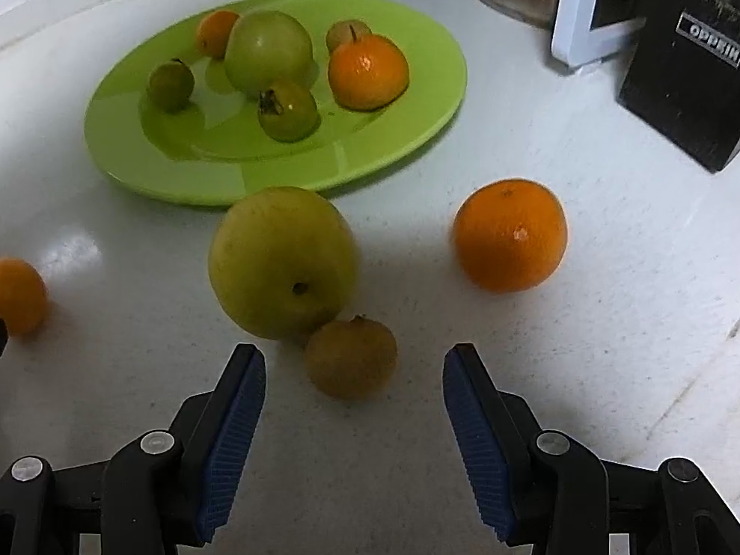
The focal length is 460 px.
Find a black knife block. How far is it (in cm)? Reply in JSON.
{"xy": [721, 14], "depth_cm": 16.3}
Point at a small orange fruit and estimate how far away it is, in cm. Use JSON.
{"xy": [13, 294], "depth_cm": 14.5}
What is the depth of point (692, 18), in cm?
17.9
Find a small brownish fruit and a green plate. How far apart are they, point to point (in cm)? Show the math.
Small brownish fruit: pixel (351, 357), depth ≈ 13.0 cm
Green plate: pixel (138, 158), depth ≈ 20.7 cm
Gap in the image plane ≈ 12.7 cm
Depth gap = 20.7 - 13.0 = 7.7 cm
Straight-line distance = sqrt(gap in the image plane^2 + depth gap^2) = sqrt(12.7^2 + 7.7^2) = 14.9 cm
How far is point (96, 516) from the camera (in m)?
0.06
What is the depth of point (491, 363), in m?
0.15
